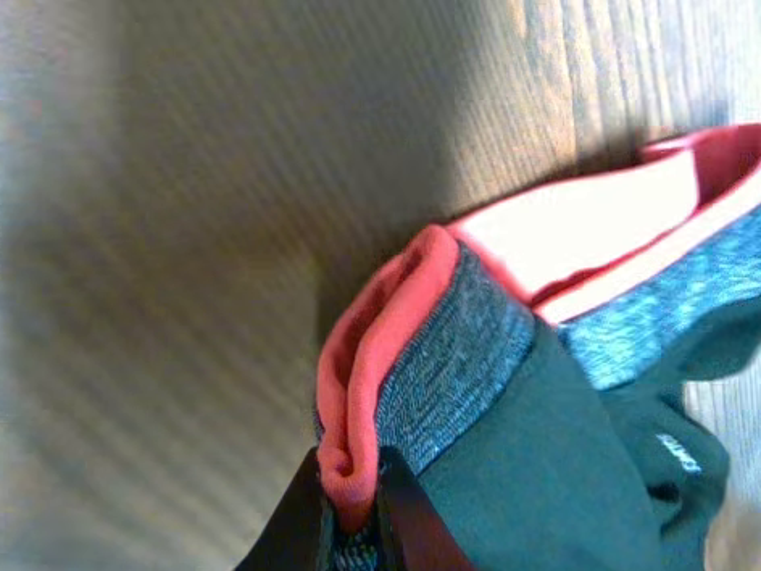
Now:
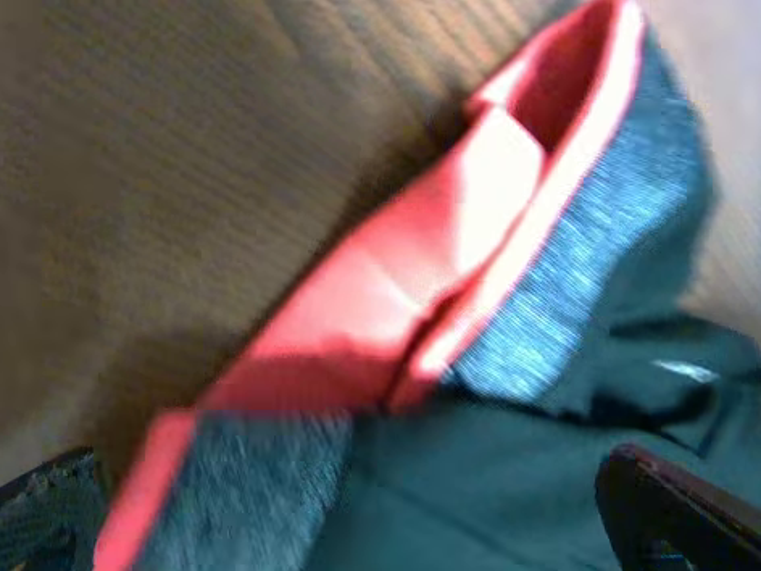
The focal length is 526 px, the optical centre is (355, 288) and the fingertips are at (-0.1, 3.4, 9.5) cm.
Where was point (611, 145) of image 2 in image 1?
[752, 214]
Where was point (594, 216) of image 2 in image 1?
[719, 259]
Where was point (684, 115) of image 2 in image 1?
out of view
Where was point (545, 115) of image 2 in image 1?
[706, 175]
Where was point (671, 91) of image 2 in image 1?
out of view
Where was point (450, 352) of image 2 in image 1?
[570, 310]
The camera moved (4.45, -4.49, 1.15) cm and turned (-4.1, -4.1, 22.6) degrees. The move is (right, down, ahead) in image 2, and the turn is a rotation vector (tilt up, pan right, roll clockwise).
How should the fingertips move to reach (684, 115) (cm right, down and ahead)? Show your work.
Same point in image 1: out of view, so can't triangulate
Estimated depth ≈ 17.1 cm
Right of the camera = (x - centre x) * depth / focal length = (684 - 355) * 17.1 / 526 = 10.7 cm
Down from the camera = (y - centre y) * depth / focal length = (115 - 288) * 17.1 / 526 = -5.6 cm
From the fingertips = (right, down, depth) - fingertips = (10.7, -5.6, 17.1) - (-0.1, 3.4, 9.5) = (10.8, -9.0, 7.6) cm
If I closed now, would that point be between the fingertips? no
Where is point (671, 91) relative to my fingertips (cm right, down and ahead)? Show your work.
Same point in image 1: out of view, so can't triangulate
Estimated depth ≈ 17.0 cm
Right of the camera ≈ 10.3 cm
Down from the camera ≈ -6.5 cm
From the fingertips = (right, down, depth) - fingertips = (10.3, -6.5, 17.0) - (-0.1, 3.4, 9.5) = (10.4, -9.9, 7.5) cm
If I closed now, would that point be between the fingertips? no
